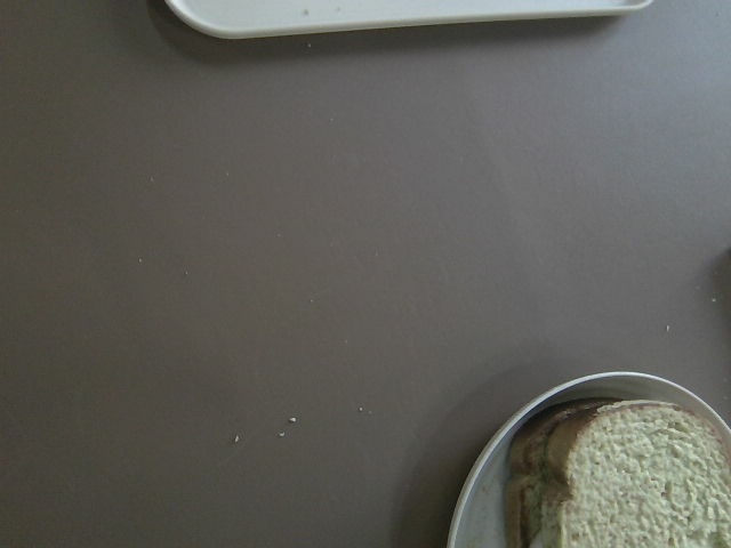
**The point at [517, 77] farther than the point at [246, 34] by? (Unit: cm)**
4.8

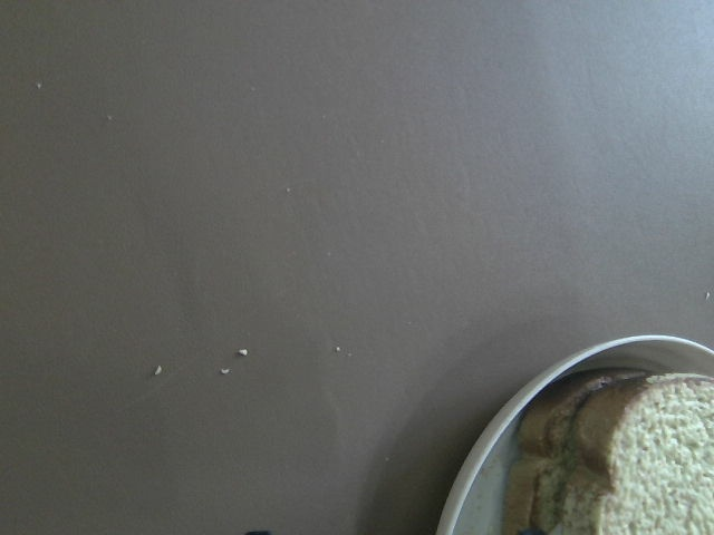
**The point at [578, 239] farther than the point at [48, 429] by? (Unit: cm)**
7.5

